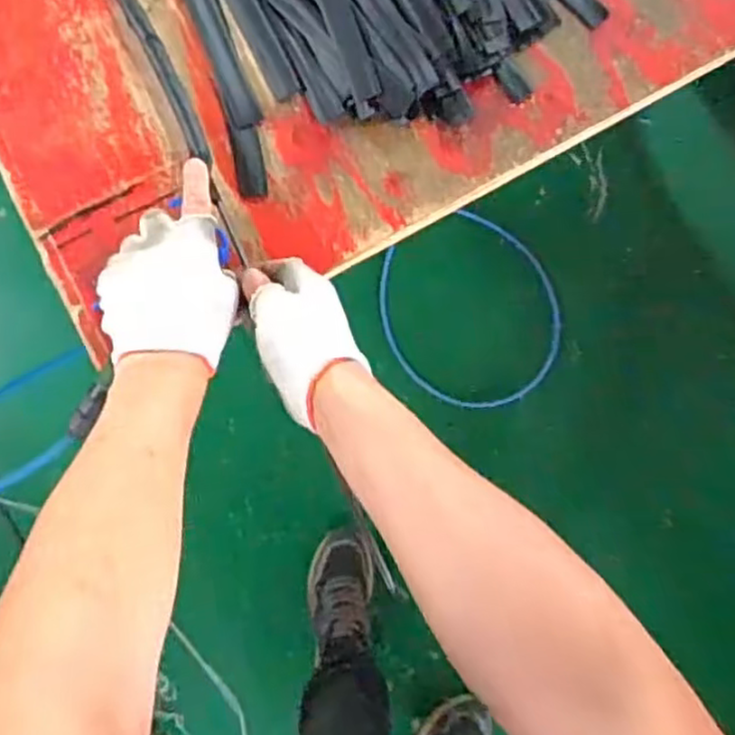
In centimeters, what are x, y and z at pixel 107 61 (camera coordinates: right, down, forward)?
(-23.5, -27.8, 59.0)

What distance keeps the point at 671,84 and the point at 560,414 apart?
1037 millimetres

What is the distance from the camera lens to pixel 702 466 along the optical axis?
56.61 inches

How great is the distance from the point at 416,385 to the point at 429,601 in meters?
0.912

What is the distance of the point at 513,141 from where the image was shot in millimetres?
596

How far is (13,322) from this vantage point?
1320 millimetres

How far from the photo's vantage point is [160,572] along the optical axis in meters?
0.418

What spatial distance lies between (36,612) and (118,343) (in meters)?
0.229

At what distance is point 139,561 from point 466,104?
17.16 inches

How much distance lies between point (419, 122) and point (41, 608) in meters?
0.452

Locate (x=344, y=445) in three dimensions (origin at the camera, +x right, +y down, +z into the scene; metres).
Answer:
(-0.016, 0.046, 0.486)

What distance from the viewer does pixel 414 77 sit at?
56.1 cm

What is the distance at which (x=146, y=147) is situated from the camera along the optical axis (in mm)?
589

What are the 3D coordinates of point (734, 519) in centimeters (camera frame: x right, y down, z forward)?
(70.6, 27.3, 142.8)

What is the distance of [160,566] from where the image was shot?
1.374ft

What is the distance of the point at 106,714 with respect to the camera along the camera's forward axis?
341 millimetres

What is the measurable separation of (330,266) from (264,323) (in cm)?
10.6

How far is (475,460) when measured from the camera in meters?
1.699

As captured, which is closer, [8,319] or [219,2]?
[219,2]
